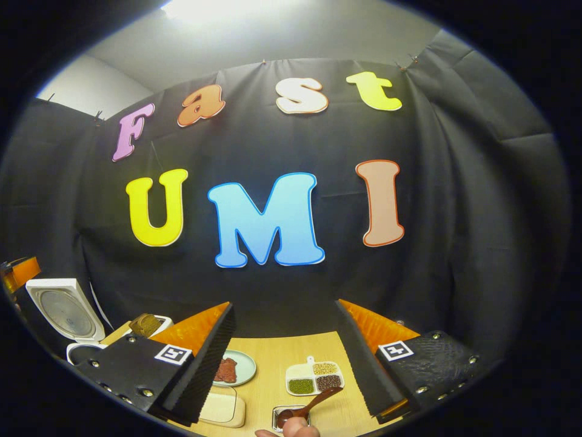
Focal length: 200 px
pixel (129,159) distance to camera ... 23.0 inches
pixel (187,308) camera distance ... 23.0 inches
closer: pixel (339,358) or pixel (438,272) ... pixel (339,358)
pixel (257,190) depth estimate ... 23.0 inches
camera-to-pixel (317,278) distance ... 22.7 inches
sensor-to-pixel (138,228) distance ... 22.8 inches
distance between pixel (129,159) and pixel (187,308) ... 29.2 inches
